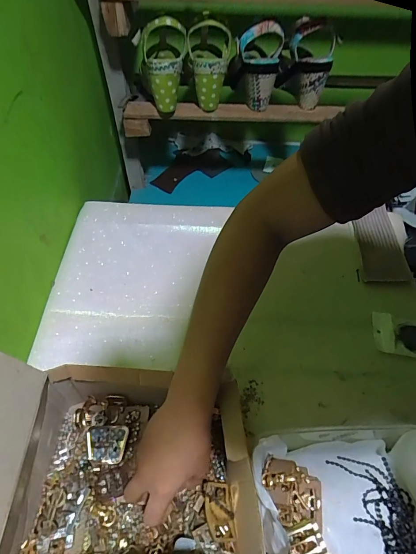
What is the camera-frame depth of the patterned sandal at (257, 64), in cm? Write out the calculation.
Edge pixels: (261, 21), (261, 112)
Physical size across the view ≈ 16.7 cm
Size in the image = 112 − 21 = 91 px
Focal length ≈ 340 px
Depth = focal length × physical size ÷ size in the image = 340 × 16.7 ÷ 91 = 62.4 cm
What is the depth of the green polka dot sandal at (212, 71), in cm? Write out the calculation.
Edge pixels: (209, 18), (209, 112)
Physical size across the view ≈ 17.4 cm
Size in the image = 112 − 18 = 94 px
Depth = focal length × physical size ÷ size in the image = 340 × 17.4 ÷ 94 = 62.9 cm
